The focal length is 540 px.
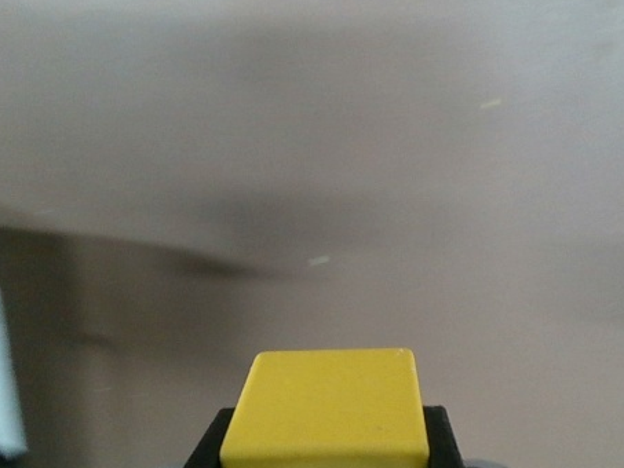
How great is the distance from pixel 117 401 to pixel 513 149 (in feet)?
1.208

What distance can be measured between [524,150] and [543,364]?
0.491 ft

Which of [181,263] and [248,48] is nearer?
[248,48]

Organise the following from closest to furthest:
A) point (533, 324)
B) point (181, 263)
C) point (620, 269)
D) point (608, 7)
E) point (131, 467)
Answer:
point (608, 7) < point (620, 269) < point (533, 324) < point (181, 263) < point (131, 467)

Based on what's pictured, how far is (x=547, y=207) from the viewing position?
1.033 ft

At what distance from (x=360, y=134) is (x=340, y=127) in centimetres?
1.3

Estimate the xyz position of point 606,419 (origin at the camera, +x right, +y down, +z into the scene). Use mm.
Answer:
(207, 131, 353)

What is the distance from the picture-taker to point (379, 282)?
1.185 feet

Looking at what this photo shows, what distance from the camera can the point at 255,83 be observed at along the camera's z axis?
335 millimetres

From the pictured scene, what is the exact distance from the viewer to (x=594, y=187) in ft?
0.997

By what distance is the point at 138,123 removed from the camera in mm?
365

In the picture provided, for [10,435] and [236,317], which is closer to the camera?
[10,435]

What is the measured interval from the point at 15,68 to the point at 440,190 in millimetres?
291

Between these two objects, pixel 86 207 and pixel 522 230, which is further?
pixel 86 207

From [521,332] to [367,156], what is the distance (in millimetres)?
158

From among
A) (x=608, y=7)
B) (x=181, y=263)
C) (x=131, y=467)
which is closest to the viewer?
(x=608, y=7)

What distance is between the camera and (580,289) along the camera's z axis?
0.327m

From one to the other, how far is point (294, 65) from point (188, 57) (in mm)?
68

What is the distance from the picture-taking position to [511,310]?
13.52 inches

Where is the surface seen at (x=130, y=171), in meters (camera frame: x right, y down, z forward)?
(-0.123, -0.043, 0.379)

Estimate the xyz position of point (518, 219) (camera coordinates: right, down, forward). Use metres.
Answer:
(0.129, -0.009, 0.322)

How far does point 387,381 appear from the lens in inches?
6.18

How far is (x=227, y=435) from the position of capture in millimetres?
138
